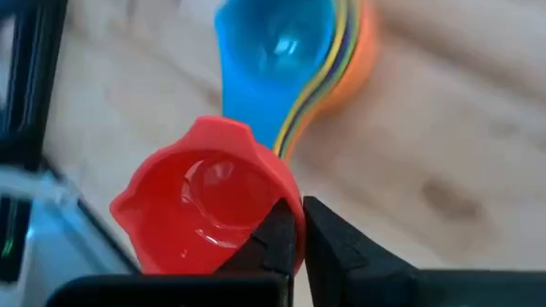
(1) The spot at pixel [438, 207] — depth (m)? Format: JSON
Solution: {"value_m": 0.183}
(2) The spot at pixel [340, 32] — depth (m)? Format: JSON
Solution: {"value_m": 0.140}
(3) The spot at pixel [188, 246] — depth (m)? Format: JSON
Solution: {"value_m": 0.117}
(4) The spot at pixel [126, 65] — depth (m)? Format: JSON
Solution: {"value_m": 0.316}
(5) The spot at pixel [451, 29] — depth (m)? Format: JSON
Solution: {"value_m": 0.170}
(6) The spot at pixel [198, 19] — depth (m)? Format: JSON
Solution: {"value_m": 0.260}
